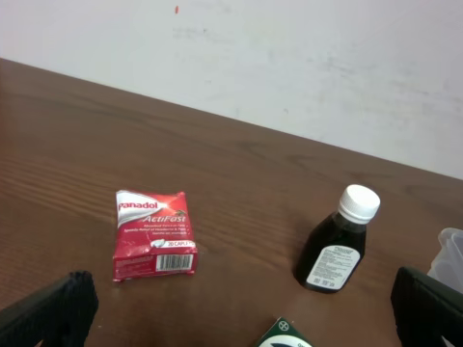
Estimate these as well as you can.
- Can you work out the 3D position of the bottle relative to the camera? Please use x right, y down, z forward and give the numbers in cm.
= (8.6, 6.7, 27.6)
